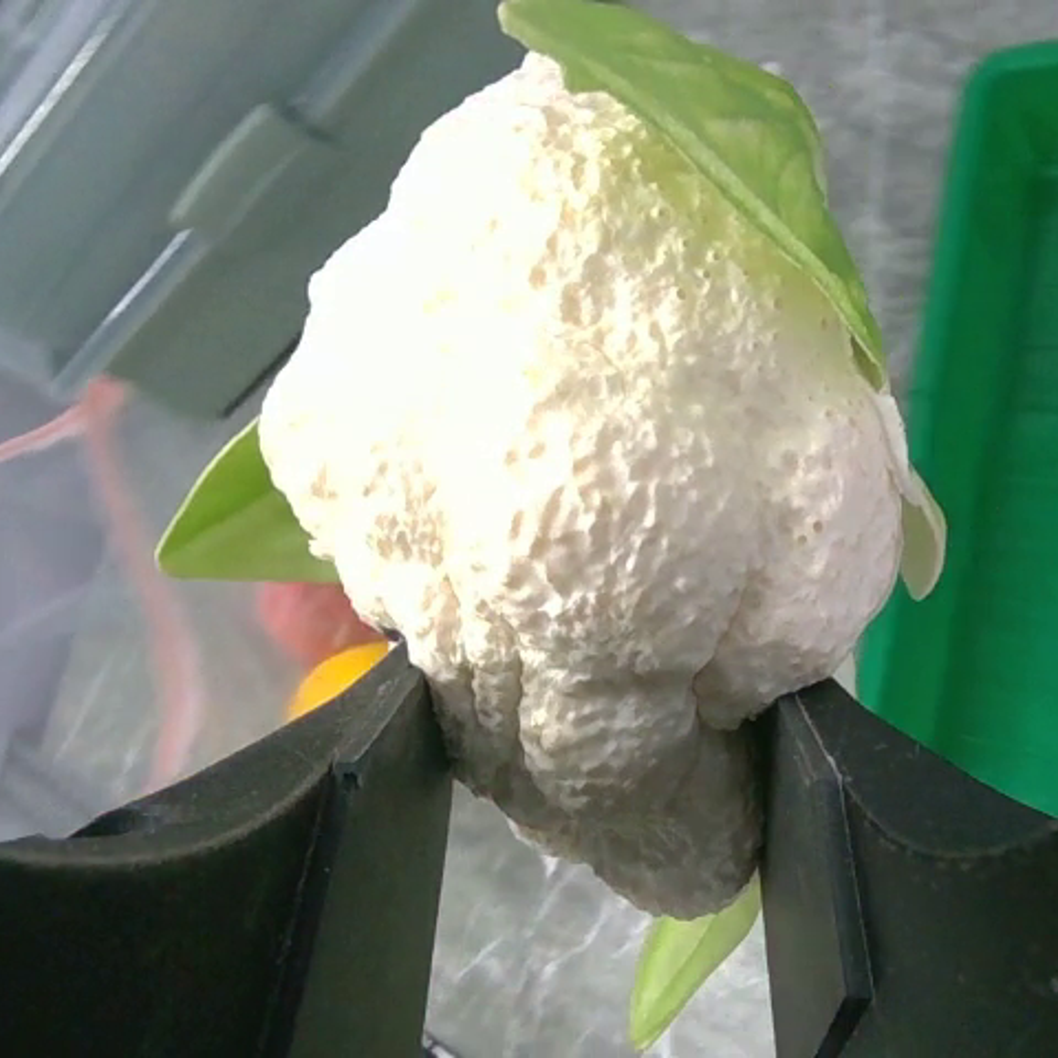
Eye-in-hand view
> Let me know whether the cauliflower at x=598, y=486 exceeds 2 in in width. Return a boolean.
true
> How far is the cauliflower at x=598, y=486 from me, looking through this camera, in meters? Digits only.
0.097
